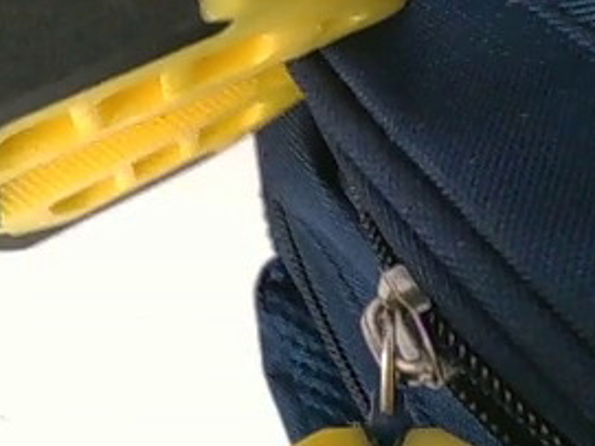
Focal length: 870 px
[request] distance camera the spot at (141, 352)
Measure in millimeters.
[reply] around 252 mm
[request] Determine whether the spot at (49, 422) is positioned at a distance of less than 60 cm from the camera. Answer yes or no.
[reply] yes
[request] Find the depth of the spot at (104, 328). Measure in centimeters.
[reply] around 26.0 cm
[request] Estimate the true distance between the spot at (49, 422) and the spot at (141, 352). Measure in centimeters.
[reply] around 4.2 cm
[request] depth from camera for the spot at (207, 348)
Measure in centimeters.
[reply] around 24.1 cm
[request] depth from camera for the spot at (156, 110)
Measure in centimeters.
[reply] around 9.2 cm
